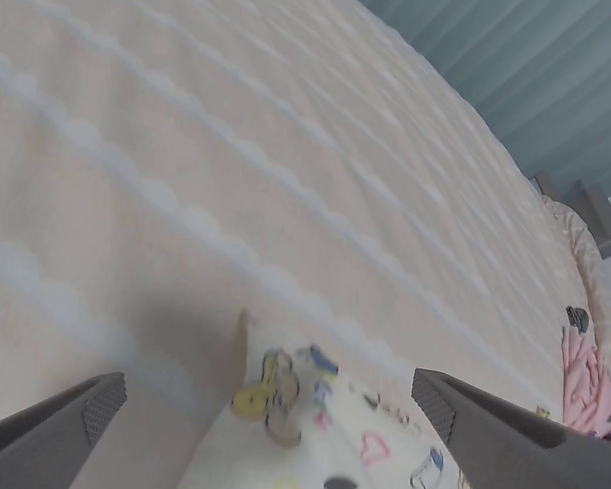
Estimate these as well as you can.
measured depth of pixel (13, 307) = 91 millimeters
distance from pixel (447, 150) to pixel (256, 486) = 520 millimeters
pixel (167, 92) z-depth = 186 millimeters
front-most of pixel (367, 293), pixel (447, 150) = pixel (367, 293)
sensor-to-pixel (447, 148) distance = 485 millimeters
pixel (447, 148) / pixel (361, 252) distance = 360 millimeters
pixel (256, 486) z distance from camera = 120 millimeters
